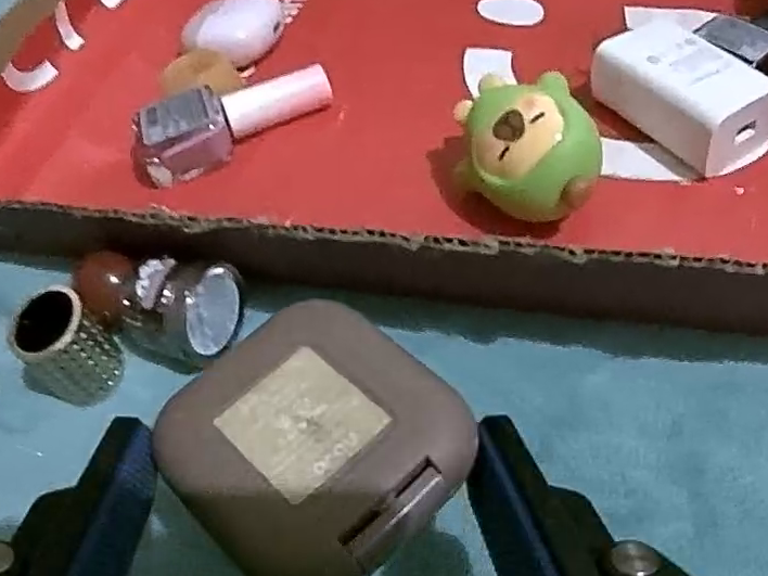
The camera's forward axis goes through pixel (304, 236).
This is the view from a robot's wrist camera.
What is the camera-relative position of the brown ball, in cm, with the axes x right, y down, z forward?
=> (-6.2, 0.7, 19.4)
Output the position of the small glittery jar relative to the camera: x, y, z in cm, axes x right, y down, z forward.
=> (-3.3, 1.5, 17.8)
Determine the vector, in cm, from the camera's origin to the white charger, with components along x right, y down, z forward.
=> (12.2, -5.1, 18.4)
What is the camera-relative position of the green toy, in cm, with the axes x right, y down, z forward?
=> (6.2, -3.1, 17.6)
